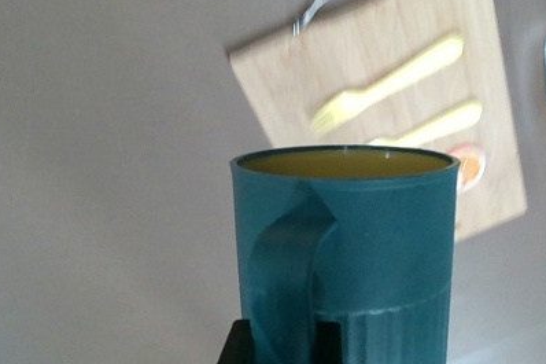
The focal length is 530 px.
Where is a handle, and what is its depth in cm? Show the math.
Position in the image: (446, 50)
Endpoints: (366, 96), (463, 42)
Span in pixels = sqrt((463 - 366)**2 + (96 - 42)**2) = 111 px
Actual span ~ 10.3 cm
Depth = focal length * actual span / span in pixels = 530 * 10.3 / 111 = 49.2 cm
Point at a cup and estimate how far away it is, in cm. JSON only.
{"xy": [346, 227], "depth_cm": 14.4}
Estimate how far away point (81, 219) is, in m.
0.540
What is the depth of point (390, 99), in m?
0.518
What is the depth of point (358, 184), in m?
0.142
